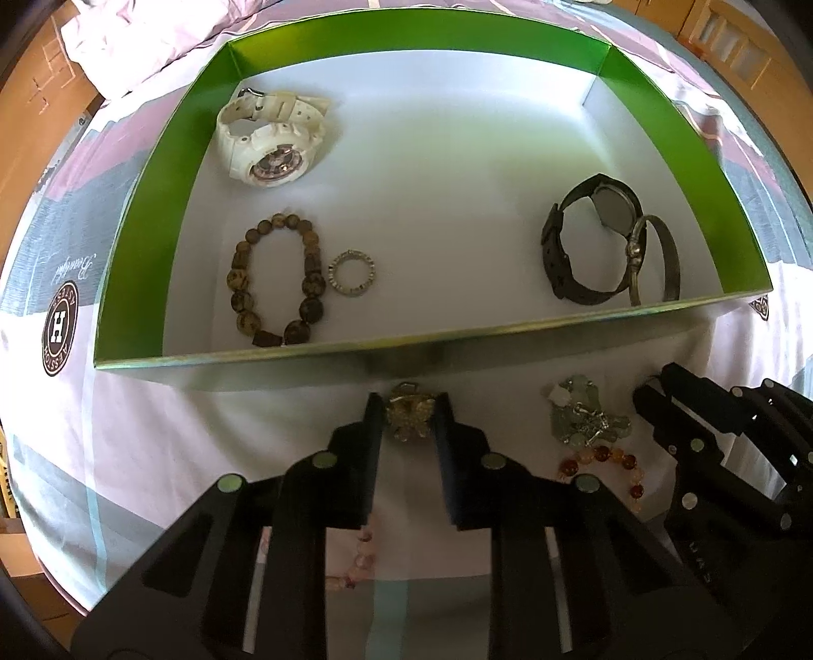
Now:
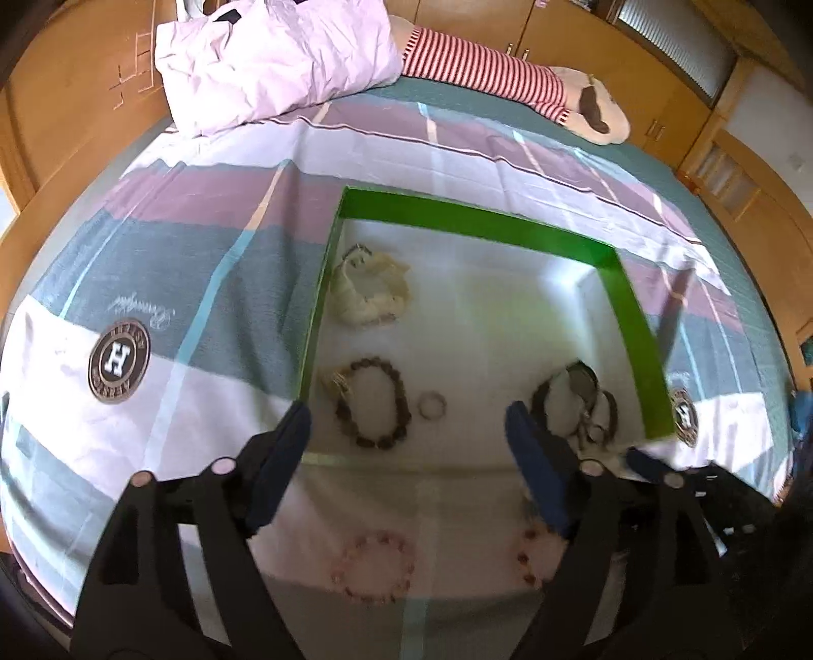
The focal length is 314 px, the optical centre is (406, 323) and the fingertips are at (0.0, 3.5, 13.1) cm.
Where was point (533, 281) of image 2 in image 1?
[514, 100]
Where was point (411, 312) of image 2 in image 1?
[335, 150]
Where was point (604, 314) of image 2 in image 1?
[627, 131]
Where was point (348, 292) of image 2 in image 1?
[223, 139]
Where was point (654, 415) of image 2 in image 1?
[734, 256]
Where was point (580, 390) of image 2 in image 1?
[615, 222]
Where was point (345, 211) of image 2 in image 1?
[238, 69]
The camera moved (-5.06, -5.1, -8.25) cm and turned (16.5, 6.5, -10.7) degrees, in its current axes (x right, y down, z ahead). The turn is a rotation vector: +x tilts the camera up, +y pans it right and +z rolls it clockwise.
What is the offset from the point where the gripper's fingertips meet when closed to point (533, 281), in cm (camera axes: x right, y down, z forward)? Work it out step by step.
In image 1: (514, 100)
Lens distortion: too large to triangulate
Depth ≈ 31.5 cm
Right of the camera ≈ 13.7 cm
Down from the camera ≈ -4.5 cm
Offset = (right, down, depth) - fingertips = (13.7, -4.5, 31.5) - (0.0, 3.5, 13.1) = (13.7, -8.0, 18.4) cm
Would closing now pinch that exact spot? no
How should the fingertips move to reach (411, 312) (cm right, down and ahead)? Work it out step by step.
In image 1: (335, 150)
Lens distortion: significant, but it mostly cancels in the depth
With the camera's turn undone = (335, 150) rotated by (-16.5, -6.5, 10.7) degrees = (330, 239)
Shift in x = 330 - 411 = -81 px
Pixels from centre = 330 - 406 = -76 px
Depth = (focal length · move right - pixels from centre · move ahead) / shift = (314 · (-5.06) - (-76) · (-8.25)) / (-81) = (-1588.84 - 627) / (-81) = -2215.84 / (-81) = 27.4 cm
Right of the camera = (x - centre x) · depth / focal length = (411 - 406) · 27.4 / 314 = 0.4 cm
Down from the camera = (y - centre y) · depth / focal length = (312 - 323) · 27.4 / 314 = -1.0 cm
Offset = (right, down, depth) - fingertips = (0.4, -1.0, 27.4) - (0.0, 3.5, 13.1) = (0.4, -4.5, 14.3) cm
Would closing now pinch that exact spot? no
